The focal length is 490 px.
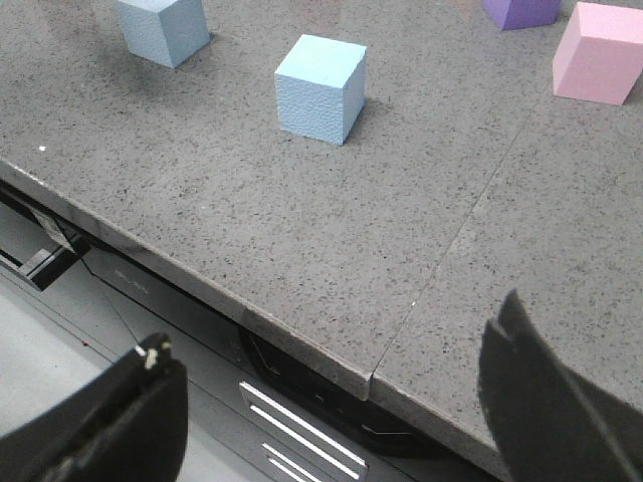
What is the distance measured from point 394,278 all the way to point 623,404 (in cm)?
26.6

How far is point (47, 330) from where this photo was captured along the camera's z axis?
125.5cm

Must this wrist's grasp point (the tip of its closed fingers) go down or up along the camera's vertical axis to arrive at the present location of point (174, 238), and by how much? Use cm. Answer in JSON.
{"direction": "up", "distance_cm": 2.5}

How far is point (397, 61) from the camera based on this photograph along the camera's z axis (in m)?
0.507

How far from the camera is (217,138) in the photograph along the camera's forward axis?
1.436 ft

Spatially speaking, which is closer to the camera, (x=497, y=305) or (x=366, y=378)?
(x=366, y=378)

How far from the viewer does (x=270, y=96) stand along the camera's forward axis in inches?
18.65

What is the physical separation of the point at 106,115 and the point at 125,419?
1.402 feet

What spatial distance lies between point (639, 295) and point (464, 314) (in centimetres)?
12.0

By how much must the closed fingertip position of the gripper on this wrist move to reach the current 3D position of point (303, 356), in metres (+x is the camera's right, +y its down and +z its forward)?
(-0.013, 0.054, 0.217)

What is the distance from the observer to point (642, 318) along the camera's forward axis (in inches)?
12.73

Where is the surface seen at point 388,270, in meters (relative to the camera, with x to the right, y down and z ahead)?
(0.049, 0.029, 0.349)

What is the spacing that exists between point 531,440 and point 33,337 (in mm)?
1394

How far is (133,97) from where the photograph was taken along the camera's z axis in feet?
1.555

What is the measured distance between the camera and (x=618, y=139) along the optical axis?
0.432m

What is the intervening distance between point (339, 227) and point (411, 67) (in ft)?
0.722

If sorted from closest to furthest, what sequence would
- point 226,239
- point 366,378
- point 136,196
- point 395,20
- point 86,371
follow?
point 366,378, point 226,239, point 136,196, point 395,20, point 86,371

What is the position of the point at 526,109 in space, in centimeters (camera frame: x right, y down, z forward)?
(19.1, -11.0, 45.7)

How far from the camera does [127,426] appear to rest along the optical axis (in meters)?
0.088

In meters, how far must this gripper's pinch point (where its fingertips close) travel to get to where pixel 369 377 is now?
0.196

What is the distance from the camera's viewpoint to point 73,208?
0.398m

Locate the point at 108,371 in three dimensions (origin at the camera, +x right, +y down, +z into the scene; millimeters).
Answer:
(-40, 27, 94)

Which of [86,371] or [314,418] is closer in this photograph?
[314,418]

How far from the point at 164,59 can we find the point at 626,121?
1.445 ft

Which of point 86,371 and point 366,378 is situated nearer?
point 366,378

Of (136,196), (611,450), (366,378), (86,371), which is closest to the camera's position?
(611,450)

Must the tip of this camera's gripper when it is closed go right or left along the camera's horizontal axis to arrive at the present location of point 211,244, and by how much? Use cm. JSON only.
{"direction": "left", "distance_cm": 8.2}
